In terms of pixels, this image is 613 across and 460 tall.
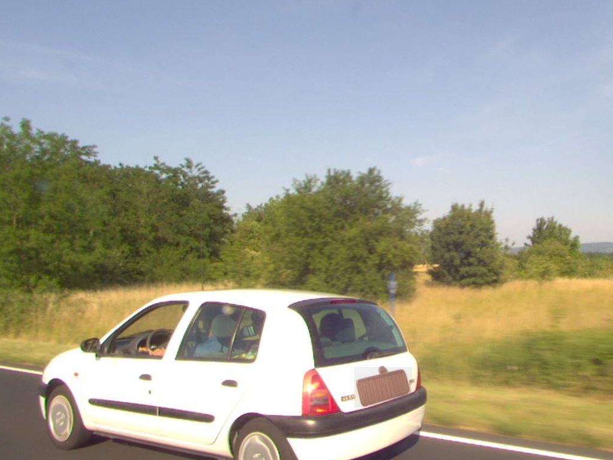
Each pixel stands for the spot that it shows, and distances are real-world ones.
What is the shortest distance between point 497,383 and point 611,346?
216 cm

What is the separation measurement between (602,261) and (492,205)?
93.8 feet

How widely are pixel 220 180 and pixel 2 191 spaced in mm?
32504

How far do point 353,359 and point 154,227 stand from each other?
53.5 m

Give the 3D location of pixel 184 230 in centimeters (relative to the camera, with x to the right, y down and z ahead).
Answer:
(-1100, 13, 5762)

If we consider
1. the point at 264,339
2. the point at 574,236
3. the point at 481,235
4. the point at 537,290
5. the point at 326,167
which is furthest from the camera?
the point at 574,236

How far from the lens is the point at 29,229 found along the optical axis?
32.7m

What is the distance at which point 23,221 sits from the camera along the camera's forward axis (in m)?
34.3

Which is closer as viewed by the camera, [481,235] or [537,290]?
[537,290]

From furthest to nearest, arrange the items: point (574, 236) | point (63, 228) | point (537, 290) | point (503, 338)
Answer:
point (574, 236) > point (63, 228) > point (537, 290) > point (503, 338)

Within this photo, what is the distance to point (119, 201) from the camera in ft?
198

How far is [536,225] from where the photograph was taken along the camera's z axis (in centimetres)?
6743

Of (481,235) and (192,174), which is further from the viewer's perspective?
(192,174)

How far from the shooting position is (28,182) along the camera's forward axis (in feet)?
105

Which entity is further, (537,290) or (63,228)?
(63,228)

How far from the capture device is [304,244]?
28131mm

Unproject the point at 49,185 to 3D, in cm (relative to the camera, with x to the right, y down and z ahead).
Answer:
(-1267, -205, 3255)

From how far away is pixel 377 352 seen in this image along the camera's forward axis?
3.60 meters

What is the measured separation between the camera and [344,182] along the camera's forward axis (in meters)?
29.0

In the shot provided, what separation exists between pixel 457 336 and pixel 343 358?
11.1m

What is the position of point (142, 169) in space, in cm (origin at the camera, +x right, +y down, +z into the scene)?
(-1534, -545, 6051)

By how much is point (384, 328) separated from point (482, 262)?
37.3 m

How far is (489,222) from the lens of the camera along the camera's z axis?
130 ft
